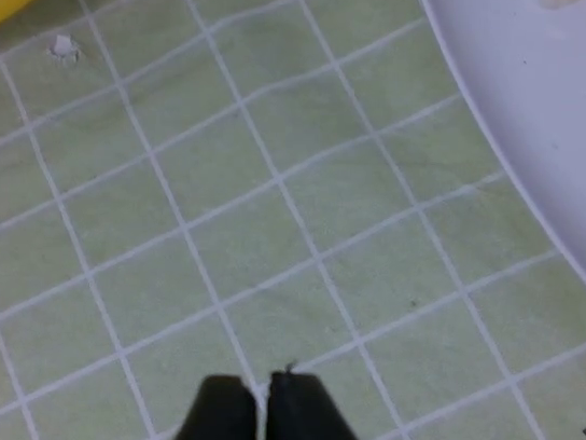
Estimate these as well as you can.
The estimated depth of the spot at (558, 365) from the camera is 40.0 centimetres.
The estimated depth of the spot at (349, 238) from the camera is 42.1 centimetres.
The estimated depth of the spot at (46, 178) from the camera is 44.7 centimetres.
